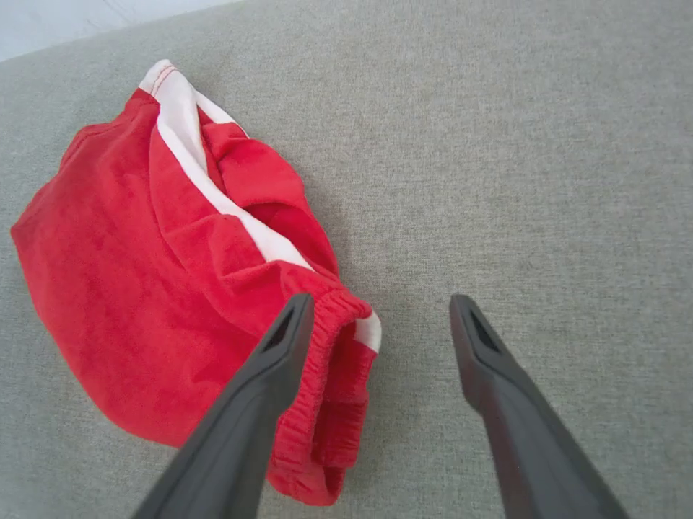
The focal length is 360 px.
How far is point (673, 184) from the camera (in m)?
0.190
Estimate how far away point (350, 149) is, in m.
0.233
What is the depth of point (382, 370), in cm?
18.6
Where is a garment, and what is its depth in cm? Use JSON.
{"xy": [159, 288], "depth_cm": 20.4}
